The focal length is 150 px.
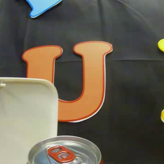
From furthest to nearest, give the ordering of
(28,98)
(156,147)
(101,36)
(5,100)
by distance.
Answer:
(101,36)
(156,147)
(28,98)
(5,100)

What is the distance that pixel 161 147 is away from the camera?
1.250ft

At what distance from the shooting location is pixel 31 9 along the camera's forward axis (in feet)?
1.916

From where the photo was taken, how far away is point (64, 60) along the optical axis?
501mm

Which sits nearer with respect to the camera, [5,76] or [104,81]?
[104,81]

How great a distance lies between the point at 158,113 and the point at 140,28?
324 mm

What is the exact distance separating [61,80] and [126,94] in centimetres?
21.4

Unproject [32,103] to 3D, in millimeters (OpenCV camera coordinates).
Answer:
(-69, 32, 194)

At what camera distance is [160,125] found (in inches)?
15.45

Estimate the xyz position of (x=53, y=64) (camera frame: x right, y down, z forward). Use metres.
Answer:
(-0.097, -0.073, 0.504)

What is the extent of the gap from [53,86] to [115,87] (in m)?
0.267

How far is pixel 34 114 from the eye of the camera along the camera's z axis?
0.197 metres

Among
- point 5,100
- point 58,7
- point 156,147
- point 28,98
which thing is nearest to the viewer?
point 5,100

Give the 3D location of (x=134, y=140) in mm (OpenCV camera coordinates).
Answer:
(167, 194, 406)

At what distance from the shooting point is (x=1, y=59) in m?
0.534

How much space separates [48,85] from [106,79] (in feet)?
0.901

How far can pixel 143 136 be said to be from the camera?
1.316 ft

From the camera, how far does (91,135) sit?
43.8 cm

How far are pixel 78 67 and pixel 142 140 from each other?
0.334 meters

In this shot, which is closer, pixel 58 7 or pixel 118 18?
pixel 118 18

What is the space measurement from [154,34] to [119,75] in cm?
21.8

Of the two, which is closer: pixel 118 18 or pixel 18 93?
pixel 18 93

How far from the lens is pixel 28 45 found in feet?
1.786
